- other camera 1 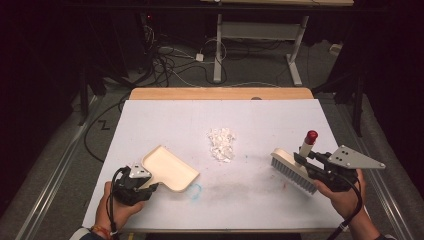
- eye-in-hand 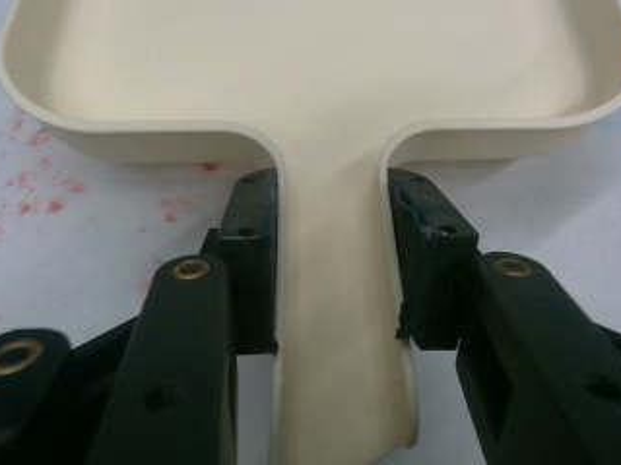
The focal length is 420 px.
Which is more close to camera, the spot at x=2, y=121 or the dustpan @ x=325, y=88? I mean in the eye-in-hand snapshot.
the dustpan @ x=325, y=88
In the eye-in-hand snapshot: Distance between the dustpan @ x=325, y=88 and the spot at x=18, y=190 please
11.1 centimeters
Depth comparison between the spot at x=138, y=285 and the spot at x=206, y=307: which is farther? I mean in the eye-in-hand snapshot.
the spot at x=138, y=285
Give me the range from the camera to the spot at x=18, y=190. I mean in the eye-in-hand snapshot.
14.4 centimeters
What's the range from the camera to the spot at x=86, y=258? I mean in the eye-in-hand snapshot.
13.7 centimeters
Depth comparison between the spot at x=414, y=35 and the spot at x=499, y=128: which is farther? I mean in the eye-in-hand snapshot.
the spot at x=414, y=35
